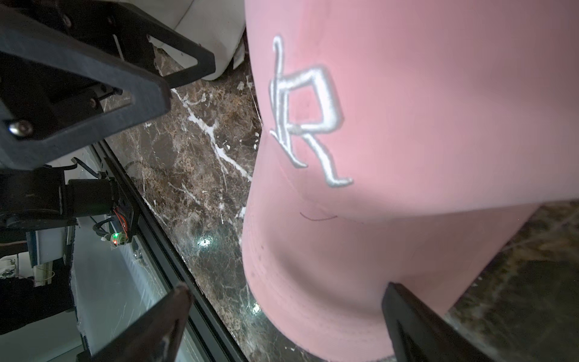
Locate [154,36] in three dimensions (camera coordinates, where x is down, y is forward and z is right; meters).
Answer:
(-0.111, 0.168, -0.111)

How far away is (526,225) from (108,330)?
2.228 feet

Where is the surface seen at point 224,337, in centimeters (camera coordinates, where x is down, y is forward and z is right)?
(15.9, 21.9, -6.9)

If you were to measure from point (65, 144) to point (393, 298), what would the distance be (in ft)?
0.564

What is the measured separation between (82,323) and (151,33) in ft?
2.651

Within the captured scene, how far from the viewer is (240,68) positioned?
201mm

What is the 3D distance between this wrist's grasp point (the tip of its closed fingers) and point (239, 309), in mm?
141

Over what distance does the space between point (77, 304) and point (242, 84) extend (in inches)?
33.80

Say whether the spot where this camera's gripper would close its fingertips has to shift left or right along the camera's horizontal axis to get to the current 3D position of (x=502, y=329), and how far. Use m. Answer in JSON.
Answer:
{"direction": "right", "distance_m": 0.103}

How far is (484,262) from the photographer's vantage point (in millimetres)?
99

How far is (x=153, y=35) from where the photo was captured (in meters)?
0.168

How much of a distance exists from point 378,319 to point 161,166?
12.52 inches

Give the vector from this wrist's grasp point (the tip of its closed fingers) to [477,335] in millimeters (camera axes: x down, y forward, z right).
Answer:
(23, 7, 95)

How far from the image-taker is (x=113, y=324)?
42.3 cm

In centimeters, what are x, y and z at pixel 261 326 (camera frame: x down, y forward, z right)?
(12.7, 18.8, -2.5)

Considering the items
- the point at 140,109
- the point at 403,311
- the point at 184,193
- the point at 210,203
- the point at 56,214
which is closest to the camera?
the point at 403,311

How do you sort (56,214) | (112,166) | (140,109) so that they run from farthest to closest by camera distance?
1. (112,166)
2. (56,214)
3. (140,109)

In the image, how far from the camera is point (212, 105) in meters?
0.228

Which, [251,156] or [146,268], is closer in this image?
[251,156]

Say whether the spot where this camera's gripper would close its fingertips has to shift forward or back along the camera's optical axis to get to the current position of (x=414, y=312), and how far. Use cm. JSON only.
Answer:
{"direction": "back", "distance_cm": 2.0}

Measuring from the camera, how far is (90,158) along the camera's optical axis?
1.666 ft

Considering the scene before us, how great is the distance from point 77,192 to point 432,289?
491mm

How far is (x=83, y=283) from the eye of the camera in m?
0.574

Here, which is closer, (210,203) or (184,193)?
(210,203)

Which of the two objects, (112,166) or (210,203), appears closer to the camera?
(210,203)

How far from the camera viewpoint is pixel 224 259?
21.7 centimetres

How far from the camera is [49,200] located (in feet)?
1.011
